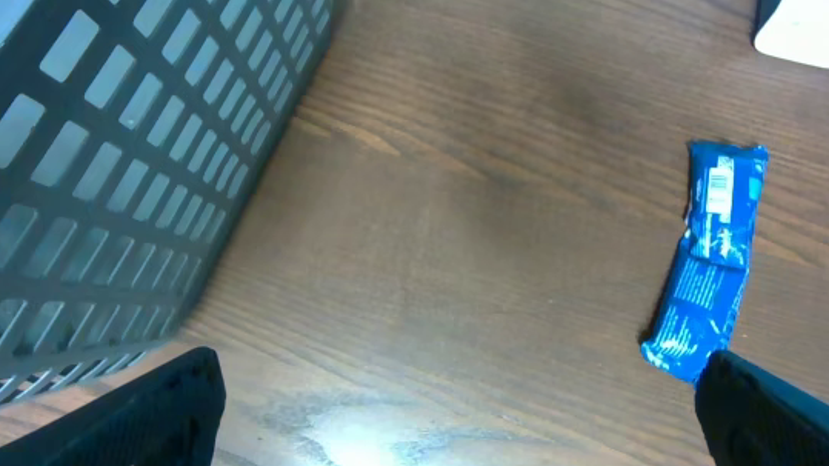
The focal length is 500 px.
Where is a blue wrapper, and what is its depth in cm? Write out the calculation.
Pixel: (711, 266)
Edges: (678, 377), (735, 147)
Size in the image = sqrt((735 - 678)^2 + (377 - 147)^2) = 237 px
Actual size ≈ 18.8 cm
Depth = focal length * actual size / size in the image = 500 * 18.8 / 237 = 39.7 cm
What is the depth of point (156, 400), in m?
0.079
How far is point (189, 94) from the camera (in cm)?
25.9
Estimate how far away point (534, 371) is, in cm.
37.7
